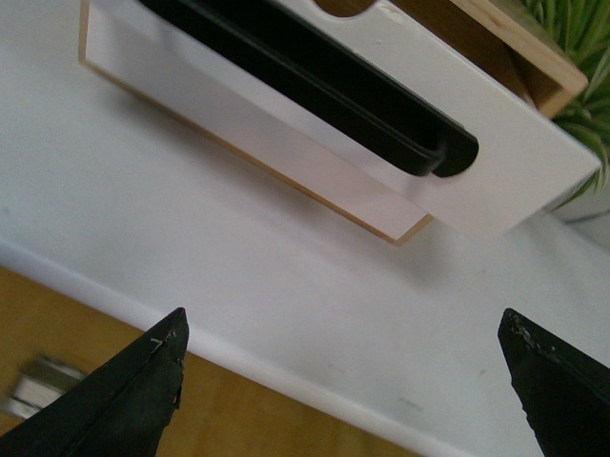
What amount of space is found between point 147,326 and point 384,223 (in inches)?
9.58

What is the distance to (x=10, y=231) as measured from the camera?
0.733 feet

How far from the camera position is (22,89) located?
0.286m

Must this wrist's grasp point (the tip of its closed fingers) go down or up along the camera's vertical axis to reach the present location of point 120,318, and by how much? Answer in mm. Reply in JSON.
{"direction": "down", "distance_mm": 30}

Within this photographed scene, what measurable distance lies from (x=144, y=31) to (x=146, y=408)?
19.0 cm

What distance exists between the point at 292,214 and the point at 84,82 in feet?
0.688

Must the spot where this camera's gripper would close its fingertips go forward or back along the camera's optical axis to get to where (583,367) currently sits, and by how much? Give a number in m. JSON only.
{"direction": "back", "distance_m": 0.024}

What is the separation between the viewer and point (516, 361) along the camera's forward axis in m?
0.093

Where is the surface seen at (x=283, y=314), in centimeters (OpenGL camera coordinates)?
(-1.6, -6.0, -28.0)

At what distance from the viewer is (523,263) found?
20.09 inches

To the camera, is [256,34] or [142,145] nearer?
[256,34]

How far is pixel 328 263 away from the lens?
13.10 inches

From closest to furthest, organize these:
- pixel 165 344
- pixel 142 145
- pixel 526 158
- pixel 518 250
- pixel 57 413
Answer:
pixel 57 413 < pixel 165 344 < pixel 526 158 < pixel 142 145 < pixel 518 250

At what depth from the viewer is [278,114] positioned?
0.212m

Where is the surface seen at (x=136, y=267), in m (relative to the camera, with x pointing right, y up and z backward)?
(-0.110, -0.022, -0.248)

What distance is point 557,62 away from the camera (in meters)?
0.264

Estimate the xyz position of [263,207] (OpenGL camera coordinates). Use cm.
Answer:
(-3.7, 2.3, -33.5)

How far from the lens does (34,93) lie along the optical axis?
0.947 feet

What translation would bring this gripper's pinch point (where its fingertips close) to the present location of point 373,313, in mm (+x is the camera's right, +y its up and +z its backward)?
(50, -46, -224)

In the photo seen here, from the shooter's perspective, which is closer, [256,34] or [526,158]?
[256,34]

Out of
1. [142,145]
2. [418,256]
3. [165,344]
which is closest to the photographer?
[165,344]

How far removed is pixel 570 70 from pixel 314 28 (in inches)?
8.15

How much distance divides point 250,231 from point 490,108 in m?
0.195

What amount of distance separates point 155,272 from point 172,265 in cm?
1.3

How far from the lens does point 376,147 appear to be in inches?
6.97

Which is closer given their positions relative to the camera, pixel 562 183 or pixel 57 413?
pixel 57 413

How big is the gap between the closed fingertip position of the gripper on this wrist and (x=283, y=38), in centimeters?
13.7
